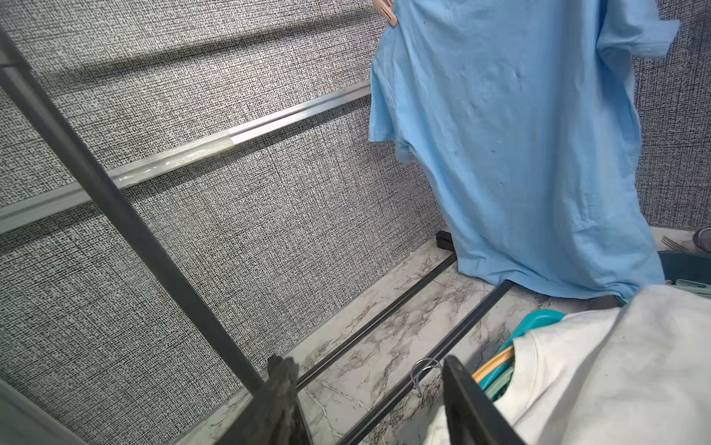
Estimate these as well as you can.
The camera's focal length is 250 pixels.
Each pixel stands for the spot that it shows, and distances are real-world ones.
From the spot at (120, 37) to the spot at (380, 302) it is 68.0 cm.
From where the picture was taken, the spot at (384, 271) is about 77.1 cm away.
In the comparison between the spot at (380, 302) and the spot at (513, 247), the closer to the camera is the spot at (513, 247).
